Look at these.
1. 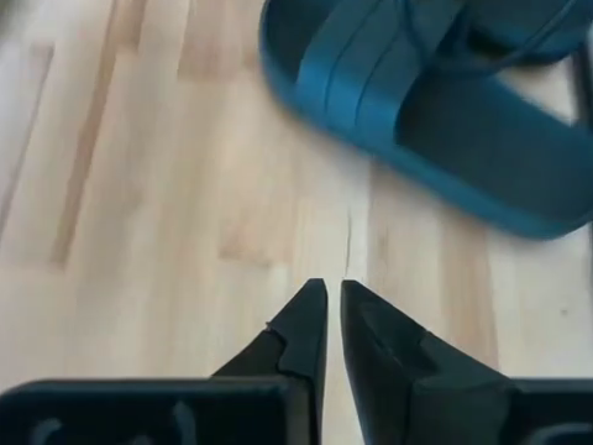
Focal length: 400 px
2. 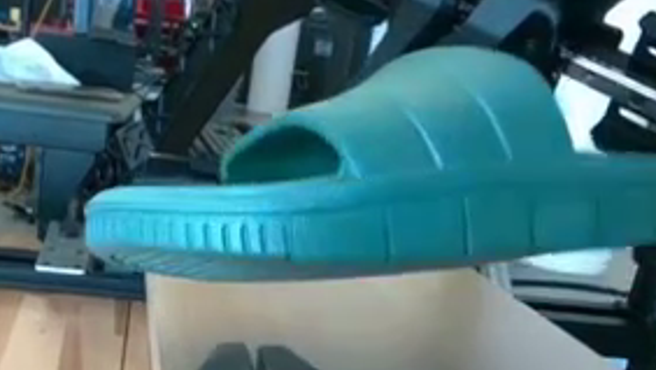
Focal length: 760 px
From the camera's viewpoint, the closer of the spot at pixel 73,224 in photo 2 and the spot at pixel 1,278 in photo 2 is the spot at pixel 1,278 in photo 2.
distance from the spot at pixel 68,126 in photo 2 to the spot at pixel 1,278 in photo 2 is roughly 21.0 cm
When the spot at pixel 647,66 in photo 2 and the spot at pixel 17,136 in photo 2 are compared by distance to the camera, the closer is the spot at pixel 647,66 in photo 2.
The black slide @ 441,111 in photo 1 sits 24.2 cm from the camera.
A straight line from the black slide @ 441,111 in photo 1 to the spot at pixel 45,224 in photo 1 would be 24.5 cm long.
